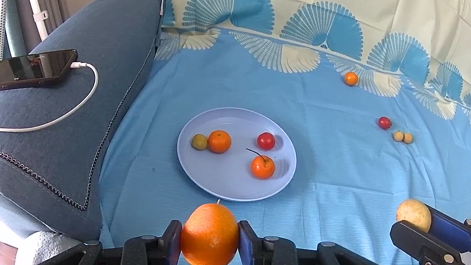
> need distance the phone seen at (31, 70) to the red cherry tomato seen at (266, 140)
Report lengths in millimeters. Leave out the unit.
393
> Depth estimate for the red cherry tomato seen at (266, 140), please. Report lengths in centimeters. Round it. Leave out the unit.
44
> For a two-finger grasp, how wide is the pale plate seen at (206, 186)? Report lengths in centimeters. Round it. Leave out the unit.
20
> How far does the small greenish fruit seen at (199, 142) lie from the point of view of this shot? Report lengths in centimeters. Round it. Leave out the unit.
42
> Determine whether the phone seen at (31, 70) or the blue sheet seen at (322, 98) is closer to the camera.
phone
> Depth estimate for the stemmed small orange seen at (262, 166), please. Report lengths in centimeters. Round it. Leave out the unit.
39
